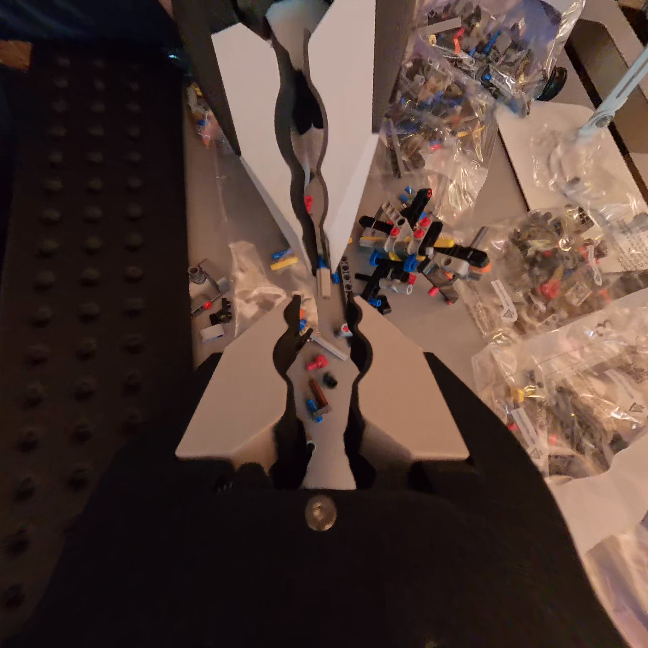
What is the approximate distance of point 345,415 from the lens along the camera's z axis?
190 millimetres

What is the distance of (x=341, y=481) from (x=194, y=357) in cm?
12.6

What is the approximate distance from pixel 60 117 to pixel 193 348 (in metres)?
0.185

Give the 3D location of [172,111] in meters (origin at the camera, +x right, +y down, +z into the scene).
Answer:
(-0.118, -0.166, 0.212)

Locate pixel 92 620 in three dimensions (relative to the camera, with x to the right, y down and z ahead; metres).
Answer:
(-0.032, 0.041, 0.038)

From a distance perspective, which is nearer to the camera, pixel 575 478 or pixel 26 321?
pixel 26 321

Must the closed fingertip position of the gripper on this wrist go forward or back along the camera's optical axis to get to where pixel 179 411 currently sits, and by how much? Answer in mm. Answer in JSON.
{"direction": "back", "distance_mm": 80}

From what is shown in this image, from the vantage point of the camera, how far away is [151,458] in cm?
6.2

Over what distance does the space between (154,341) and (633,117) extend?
63.1 centimetres

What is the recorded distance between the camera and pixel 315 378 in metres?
0.193

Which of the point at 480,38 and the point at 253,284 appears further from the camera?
the point at 480,38

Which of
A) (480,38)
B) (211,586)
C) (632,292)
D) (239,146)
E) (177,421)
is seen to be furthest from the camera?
(480,38)

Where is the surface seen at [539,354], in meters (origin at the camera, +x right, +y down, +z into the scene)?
(0.179, 0.025, 0.226)

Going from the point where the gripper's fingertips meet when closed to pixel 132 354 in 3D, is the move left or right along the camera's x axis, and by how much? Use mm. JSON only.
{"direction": "left", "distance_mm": 110}

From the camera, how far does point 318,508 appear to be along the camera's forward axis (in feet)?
0.169

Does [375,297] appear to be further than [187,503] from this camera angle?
Yes

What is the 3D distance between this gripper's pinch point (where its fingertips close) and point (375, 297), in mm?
66

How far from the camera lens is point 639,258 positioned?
0.260 m

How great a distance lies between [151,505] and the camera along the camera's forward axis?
0.176 feet

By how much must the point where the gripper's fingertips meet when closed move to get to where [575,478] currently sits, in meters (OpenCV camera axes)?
(0.179, 0.125, 0.042)

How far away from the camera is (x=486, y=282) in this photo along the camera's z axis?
0.785 feet

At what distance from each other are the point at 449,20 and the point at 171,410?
1.513 feet

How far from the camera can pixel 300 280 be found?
0.685 feet

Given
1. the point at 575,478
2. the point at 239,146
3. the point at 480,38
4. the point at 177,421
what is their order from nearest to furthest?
1. the point at 177,421
2. the point at 239,146
3. the point at 575,478
4. the point at 480,38

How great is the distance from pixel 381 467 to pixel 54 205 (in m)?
0.236

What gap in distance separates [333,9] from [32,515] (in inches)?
9.80

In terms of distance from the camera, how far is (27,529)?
127 mm
